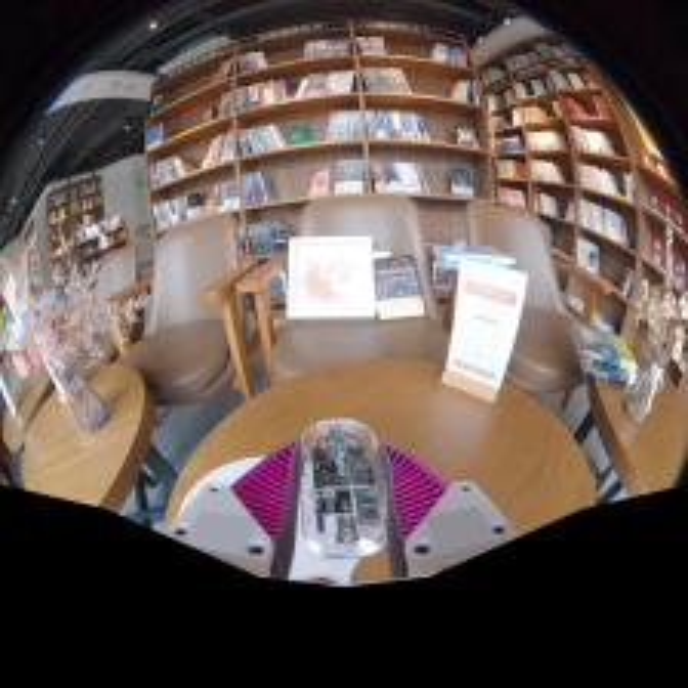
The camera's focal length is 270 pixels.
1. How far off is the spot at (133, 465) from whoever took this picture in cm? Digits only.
32.0
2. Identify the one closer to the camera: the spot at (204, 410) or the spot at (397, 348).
spot at (397, 348)
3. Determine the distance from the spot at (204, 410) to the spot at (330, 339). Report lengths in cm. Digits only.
83.8
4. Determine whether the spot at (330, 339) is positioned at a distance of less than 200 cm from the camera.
yes
